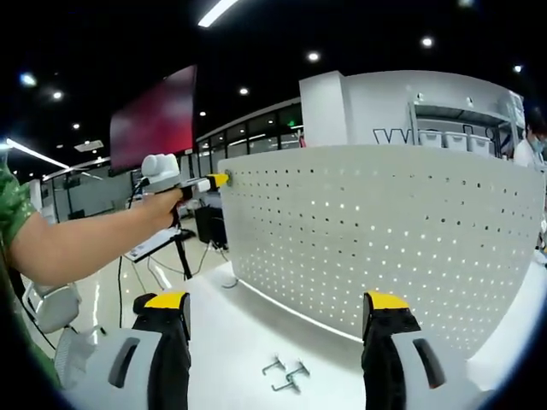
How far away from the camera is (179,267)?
6.668ft

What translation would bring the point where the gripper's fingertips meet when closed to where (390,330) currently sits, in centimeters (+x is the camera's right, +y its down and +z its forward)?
(4.1, 0.0, -7.1)

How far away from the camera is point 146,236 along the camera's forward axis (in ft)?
0.874

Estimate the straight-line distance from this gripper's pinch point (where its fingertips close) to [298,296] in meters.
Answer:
0.280

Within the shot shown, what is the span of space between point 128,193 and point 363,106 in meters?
6.202

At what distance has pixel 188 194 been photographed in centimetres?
33.4

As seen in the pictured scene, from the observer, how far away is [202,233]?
8.773 feet

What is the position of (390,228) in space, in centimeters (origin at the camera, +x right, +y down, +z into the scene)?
(15.6, 2.4, 21.3)

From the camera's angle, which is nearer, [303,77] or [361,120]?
[361,120]

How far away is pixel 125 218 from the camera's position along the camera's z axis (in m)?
0.228

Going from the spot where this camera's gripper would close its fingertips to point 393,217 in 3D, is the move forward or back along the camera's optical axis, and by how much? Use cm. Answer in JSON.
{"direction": "forward", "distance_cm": 7.9}

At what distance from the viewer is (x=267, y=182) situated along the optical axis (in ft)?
1.150

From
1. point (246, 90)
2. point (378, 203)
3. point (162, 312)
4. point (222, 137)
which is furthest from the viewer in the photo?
point (222, 137)

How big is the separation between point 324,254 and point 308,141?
2.627 meters

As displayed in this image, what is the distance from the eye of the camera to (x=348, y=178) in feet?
0.790

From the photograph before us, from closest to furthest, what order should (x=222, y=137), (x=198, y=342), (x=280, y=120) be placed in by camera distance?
(x=198, y=342)
(x=280, y=120)
(x=222, y=137)

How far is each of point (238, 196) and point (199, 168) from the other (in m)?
5.529

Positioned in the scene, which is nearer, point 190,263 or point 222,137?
point 190,263

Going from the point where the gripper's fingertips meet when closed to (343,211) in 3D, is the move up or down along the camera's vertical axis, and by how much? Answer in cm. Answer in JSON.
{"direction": "up", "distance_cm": 5.5}

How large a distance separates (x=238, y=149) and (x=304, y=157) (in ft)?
15.912

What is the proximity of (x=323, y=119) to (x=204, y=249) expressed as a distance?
8.664 ft

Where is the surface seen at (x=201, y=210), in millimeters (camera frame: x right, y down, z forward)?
(-1139, -7, 2573)

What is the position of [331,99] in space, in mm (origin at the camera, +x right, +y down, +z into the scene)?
(798, -1630, 2186)

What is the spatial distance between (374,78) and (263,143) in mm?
2972

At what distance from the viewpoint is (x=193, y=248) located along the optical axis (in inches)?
100.93

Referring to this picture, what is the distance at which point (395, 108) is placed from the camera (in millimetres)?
1824

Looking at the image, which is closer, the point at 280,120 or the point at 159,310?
the point at 159,310
